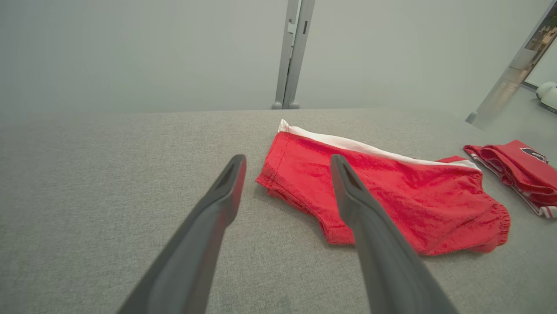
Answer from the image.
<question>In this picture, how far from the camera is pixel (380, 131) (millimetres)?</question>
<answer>422 mm.</answer>
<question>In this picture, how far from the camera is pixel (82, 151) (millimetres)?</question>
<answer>276 mm.</answer>
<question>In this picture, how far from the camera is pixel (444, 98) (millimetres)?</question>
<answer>946 mm.</answer>
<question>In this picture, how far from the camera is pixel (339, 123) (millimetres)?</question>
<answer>429 mm.</answer>
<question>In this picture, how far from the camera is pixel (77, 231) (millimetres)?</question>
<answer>193 mm.</answer>
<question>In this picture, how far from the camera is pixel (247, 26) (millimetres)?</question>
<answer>577 mm.</answer>
